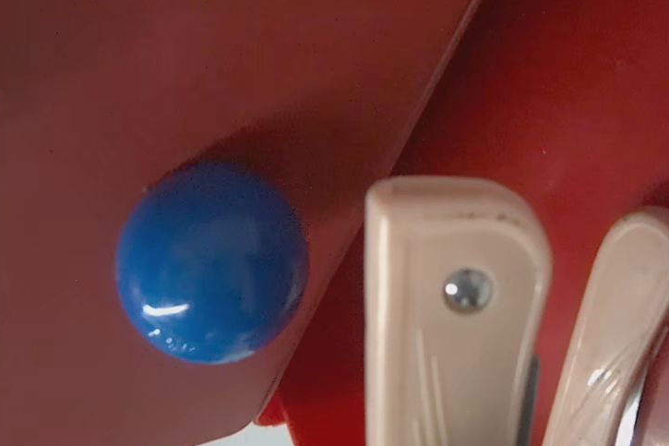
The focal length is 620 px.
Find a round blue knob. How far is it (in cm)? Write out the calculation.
Position in the image: (212, 248)
Endpoints: (144, 197), (279, 331)
Size in pixels = sqrt((279 - 144)^2 + (331 - 197)^2) = 190 px
True size: about 3.0 cm
Depth = focal length * true size / size in pixels = 620 * 3.0 / 190 = 9.8 cm
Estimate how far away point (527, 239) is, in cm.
7.4
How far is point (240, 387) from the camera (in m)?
0.161
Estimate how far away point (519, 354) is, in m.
0.077
